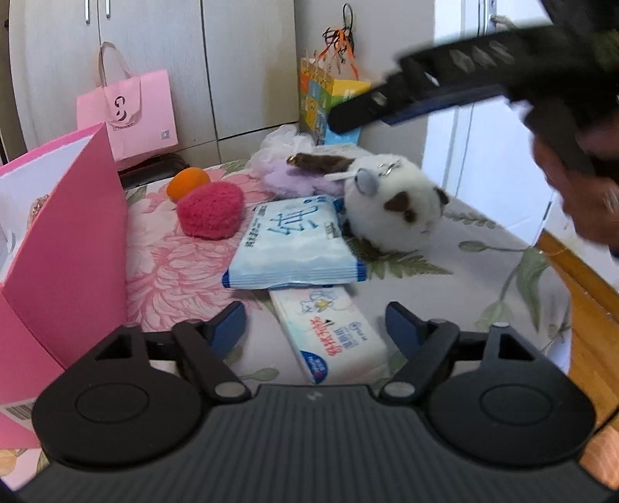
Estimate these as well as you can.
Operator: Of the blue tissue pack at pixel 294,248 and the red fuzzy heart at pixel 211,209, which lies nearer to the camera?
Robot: The blue tissue pack is closer.
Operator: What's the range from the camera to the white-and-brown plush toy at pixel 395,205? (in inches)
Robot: Around 7.6 inches.
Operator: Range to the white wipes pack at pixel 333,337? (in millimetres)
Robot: About 140 millimetres from the camera.
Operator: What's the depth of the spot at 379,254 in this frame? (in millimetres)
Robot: Somewhere near 225 millimetres.
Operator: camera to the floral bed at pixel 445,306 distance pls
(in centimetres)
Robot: 17.9 centimetres from the camera.
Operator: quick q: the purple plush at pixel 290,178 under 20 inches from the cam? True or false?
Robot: True
